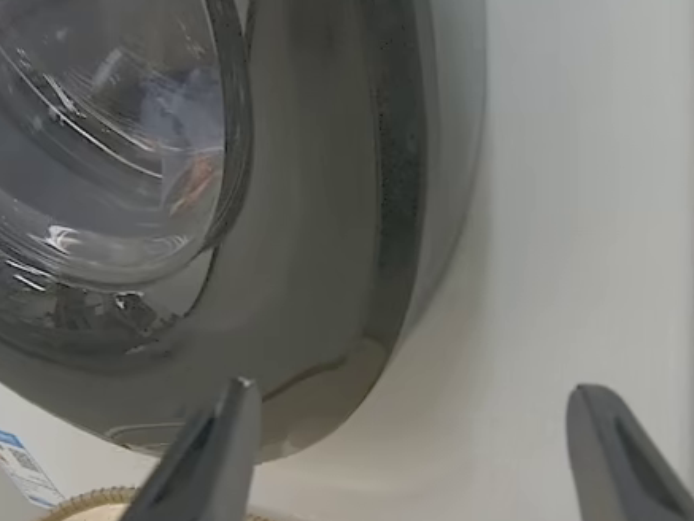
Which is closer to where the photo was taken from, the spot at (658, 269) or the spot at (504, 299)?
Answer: The spot at (658, 269).
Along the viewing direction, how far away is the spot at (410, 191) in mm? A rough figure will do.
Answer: 227 mm.
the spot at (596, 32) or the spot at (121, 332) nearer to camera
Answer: The spot at (596, 32).
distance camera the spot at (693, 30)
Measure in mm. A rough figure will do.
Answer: 211 mm.
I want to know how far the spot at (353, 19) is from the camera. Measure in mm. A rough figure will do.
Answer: 200 mm.
